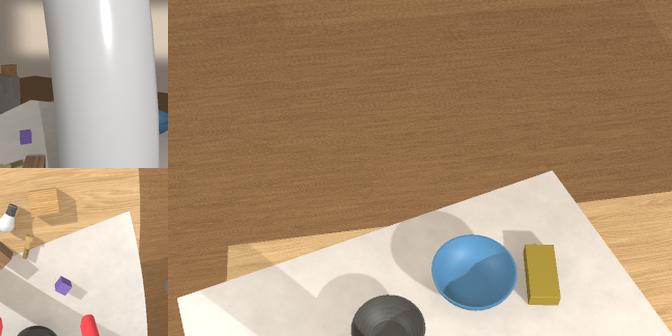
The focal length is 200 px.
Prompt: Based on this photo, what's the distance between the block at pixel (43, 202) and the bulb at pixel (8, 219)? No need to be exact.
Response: 63 millimeters

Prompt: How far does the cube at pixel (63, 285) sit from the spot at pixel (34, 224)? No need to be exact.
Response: 125 millimeters

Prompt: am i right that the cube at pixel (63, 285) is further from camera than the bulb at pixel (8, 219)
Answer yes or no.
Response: yes

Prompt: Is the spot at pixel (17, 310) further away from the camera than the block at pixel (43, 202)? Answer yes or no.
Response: yes

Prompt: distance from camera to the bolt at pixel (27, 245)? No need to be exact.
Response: 333 millimeters

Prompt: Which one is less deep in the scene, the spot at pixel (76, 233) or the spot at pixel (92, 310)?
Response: the spot at pixel (76, 233)

